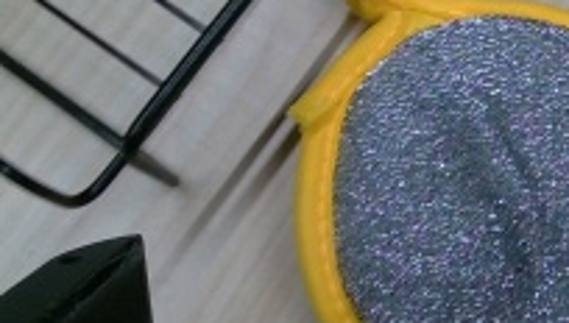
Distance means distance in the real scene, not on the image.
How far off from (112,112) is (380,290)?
0.326 ft

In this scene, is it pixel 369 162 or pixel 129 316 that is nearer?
pixel 129 316

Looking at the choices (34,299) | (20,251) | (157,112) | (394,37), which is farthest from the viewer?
(20,251)

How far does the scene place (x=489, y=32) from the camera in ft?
0.54

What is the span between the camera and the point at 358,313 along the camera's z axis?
0.15m

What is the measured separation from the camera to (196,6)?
0.20m

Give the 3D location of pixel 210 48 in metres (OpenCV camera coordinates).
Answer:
(-0.016, -0.026, 0.150)

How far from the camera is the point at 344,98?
165 mm

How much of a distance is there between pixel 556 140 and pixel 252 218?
9.0cm

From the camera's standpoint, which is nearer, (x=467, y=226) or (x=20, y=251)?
(x=467, y=226)

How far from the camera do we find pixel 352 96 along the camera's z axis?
16.4 cm

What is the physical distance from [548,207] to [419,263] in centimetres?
3.7

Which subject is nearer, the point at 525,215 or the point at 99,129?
the point at 525,215

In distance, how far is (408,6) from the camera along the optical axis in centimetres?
17.7

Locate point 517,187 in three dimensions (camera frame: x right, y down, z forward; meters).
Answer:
(0.061, 0.007, 0.151)

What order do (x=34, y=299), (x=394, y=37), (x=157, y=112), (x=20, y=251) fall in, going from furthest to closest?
(x=20, y=251) → (x=394, y=37) → (x=157, y=112) → (x=34, y=299)

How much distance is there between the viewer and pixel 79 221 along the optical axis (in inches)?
7.52

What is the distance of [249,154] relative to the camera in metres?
0.19

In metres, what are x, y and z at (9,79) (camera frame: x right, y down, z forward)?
(-0.082, -0.024, 0.204)

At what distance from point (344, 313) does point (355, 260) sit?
0.01m

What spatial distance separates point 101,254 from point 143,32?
0.13 meters

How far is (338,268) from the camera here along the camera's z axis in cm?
15.7
